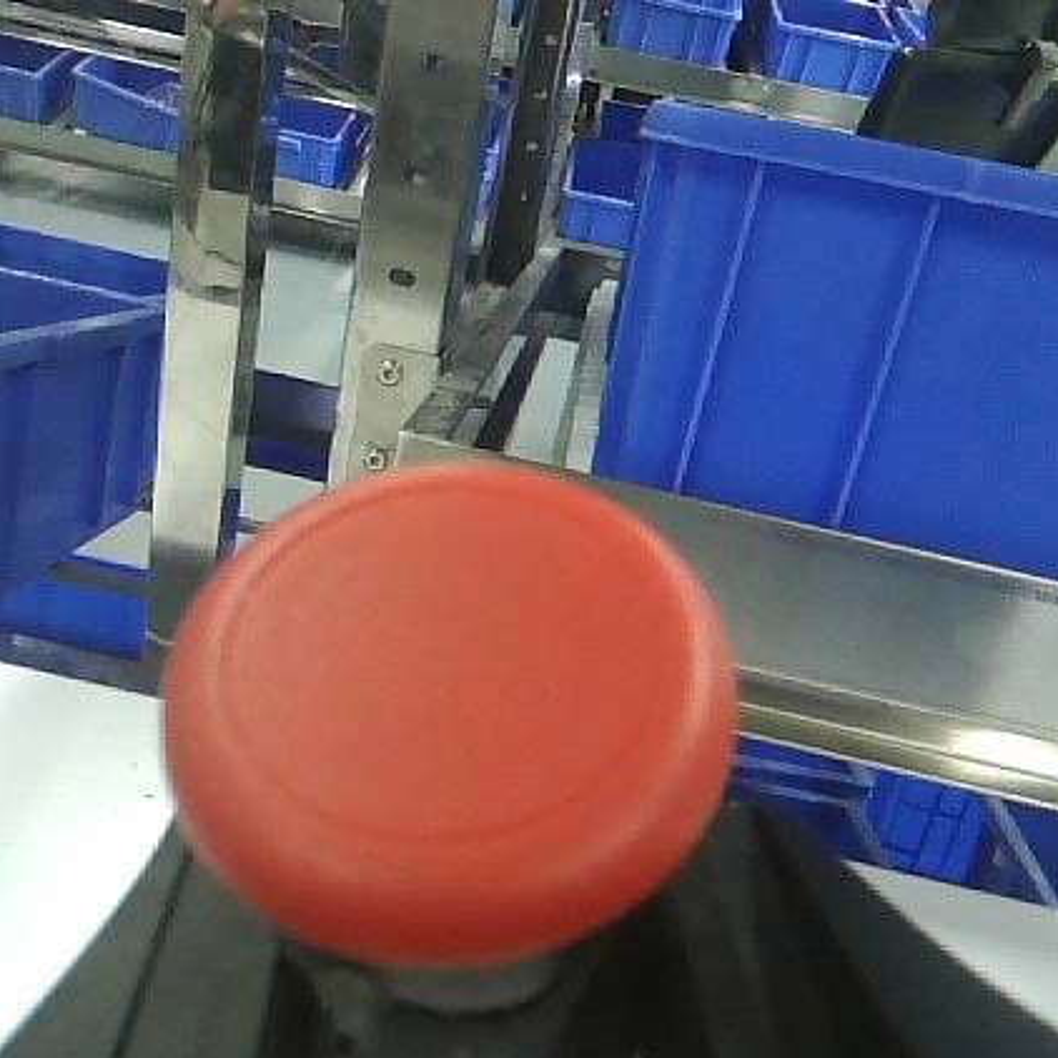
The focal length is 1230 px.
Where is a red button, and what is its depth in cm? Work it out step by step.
Location: (450, 710)
Edge pixels: (167, 740), (736, 688)
Span in the image = √((736 - 167)² + (740 - 688)²) = 571 px
Real span ≈ 3.6 cm
Distance from the camera = focal length × real span / span in the image = 1230 × 3.6 / 571 = 7.8 cm
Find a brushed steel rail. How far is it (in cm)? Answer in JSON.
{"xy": [1031, 663], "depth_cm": 50.7}
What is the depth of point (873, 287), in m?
0.48
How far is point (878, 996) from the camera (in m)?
0.08
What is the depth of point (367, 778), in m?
0.07
